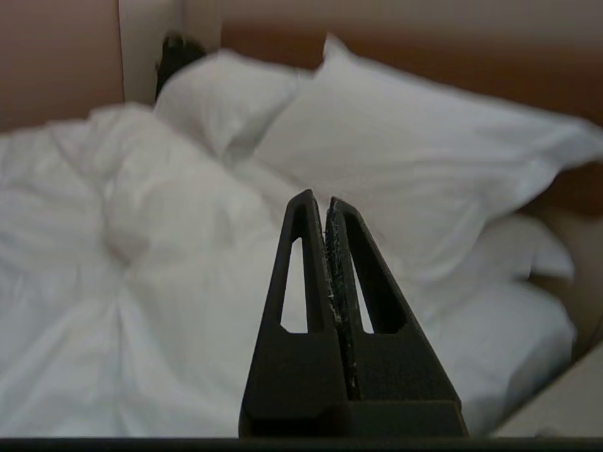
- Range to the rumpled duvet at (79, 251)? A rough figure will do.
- 33 inches.
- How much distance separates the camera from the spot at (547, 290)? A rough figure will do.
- 33 inches.
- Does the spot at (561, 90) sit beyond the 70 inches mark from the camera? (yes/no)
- No.
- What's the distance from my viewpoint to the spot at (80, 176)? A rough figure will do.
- 47 inches.
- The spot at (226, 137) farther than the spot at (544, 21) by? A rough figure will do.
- 19 inches.
